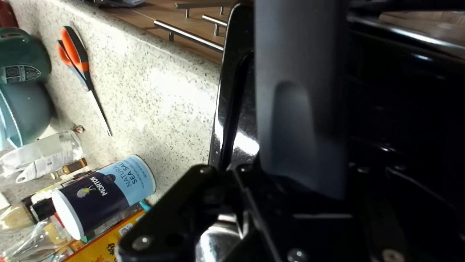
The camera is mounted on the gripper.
Query: If the photo were a map with north at the top, would the handle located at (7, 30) be north of the blue Morton sea salt canister?
A: yes
B: no
Result: A
Query: If the camera turned away from the blue Morton sea salt canister by mistake, from which edge of the view would the blue Morton sea salt canister leave, left or right?
A: left
B: right
Result: A
Query: If a sheet were pulled sideways across the picture so it covered the blue Morton sea salt canister before the handle, which side would it come from, right or left?
A: left
B: right
Result: B
